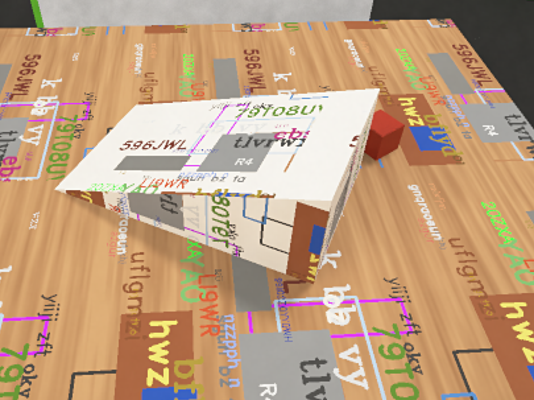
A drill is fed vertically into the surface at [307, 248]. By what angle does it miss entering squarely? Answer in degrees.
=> approx. 90 deg
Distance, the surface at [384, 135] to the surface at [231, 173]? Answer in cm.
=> approx. 13.5 centimeters
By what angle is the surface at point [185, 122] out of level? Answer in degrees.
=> approx. 21 deg
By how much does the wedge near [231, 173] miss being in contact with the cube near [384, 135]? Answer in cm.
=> approx. 1.9 centimeters
